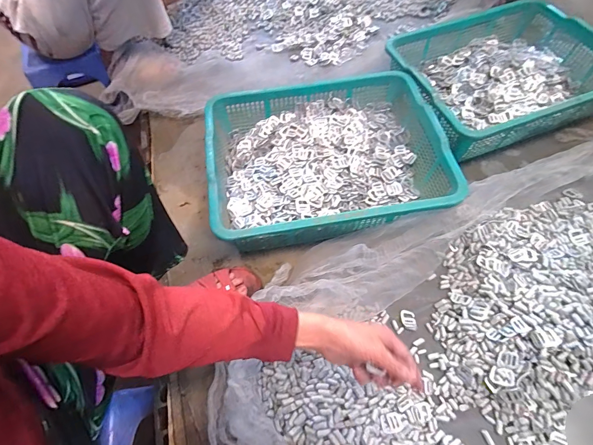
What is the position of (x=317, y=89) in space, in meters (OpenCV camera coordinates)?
(0.051, -0.315, 0.784)

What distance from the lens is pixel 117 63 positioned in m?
0.92

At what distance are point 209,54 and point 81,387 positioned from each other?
0.96 meters

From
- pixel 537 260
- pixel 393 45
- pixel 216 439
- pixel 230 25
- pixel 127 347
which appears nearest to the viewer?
pixel 127 347

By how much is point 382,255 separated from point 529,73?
0.67 metres

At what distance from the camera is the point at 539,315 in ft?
1.74

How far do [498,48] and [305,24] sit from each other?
59.4 centimetres

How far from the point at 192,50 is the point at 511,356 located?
3.684 ft

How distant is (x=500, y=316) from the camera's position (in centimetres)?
55.5

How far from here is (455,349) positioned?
569mm

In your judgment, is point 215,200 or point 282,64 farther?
point 282,64

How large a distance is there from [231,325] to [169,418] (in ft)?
1.05

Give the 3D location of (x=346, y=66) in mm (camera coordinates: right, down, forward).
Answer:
(148, -464, 981)

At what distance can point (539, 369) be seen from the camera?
0.51m

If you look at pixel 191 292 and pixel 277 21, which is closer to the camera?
pixel 191 292

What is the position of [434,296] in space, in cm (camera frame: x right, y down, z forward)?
(26.2, 14.0, 62.6)

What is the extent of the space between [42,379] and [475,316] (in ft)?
2.04

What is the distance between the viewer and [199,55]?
1.03 metres

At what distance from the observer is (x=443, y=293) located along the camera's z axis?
0.63 metres

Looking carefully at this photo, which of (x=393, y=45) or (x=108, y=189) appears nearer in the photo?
(x=108, y=189)

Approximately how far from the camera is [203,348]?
0.35m

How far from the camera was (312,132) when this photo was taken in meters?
0.74

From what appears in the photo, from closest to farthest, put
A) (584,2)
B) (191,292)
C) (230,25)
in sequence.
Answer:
(191,292) < (230,25) < (584,2)
